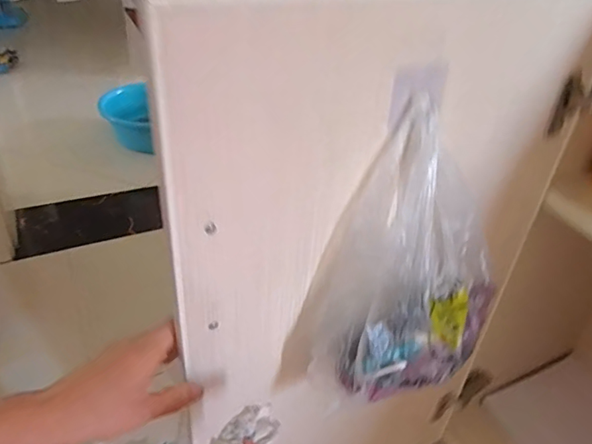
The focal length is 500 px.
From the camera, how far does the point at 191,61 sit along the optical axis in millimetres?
278

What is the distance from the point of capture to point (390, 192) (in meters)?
0.376

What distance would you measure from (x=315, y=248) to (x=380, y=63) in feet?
0.493

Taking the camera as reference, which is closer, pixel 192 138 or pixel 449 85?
pixel 192 138

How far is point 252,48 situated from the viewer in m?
0.291

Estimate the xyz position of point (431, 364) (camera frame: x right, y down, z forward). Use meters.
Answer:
(0.113, 0.119, 0.413)

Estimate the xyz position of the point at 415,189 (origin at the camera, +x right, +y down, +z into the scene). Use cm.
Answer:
(9.0, -2.4, 37.0)

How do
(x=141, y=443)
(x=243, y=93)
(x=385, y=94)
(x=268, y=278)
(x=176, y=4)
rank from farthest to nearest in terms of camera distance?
1. (x=141, y=443)
2. (x=268, y=278)
3. (x=385, y=94)
4. (x=243, y=93)
5. (x=176, y=4)

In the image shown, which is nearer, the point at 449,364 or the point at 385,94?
the point at 385,94

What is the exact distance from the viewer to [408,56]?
0.337 metres

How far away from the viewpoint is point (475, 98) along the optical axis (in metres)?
0.397

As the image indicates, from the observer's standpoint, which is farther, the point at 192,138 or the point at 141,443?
the point at 141,443

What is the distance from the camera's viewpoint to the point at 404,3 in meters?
0.311

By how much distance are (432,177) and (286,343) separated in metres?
0.204

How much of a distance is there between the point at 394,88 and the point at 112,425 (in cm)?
31.8

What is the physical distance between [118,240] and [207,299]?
1.229m

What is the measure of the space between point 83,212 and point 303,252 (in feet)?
4.533

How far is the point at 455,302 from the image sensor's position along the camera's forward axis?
0.414 metres

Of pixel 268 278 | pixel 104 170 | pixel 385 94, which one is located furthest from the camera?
pixel 104 170

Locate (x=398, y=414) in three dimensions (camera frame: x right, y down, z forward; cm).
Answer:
(15.0, 28.2, 72.7)

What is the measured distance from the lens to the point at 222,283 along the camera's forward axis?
0.377 metres

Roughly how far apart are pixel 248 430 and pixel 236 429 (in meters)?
0.018

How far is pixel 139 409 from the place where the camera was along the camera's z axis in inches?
14.74
